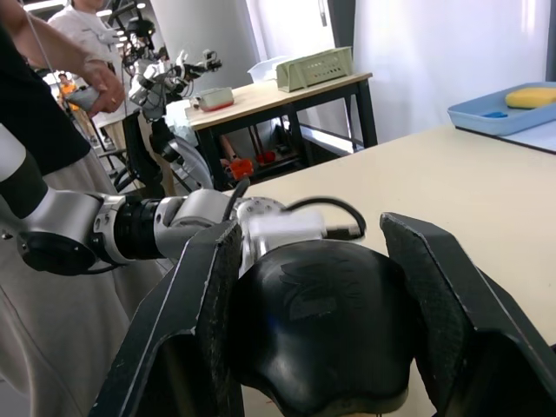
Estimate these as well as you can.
the spot at pixel 378,288 camera distance:
7.4 centimeters
the spot at pixel 215,154 camera distance:
134.1 centimeters
the spot at pixel 89,363 camera distance:
63.5 centimeters
the spot at pixel 358,80 camera distance:
135.4 centimeters
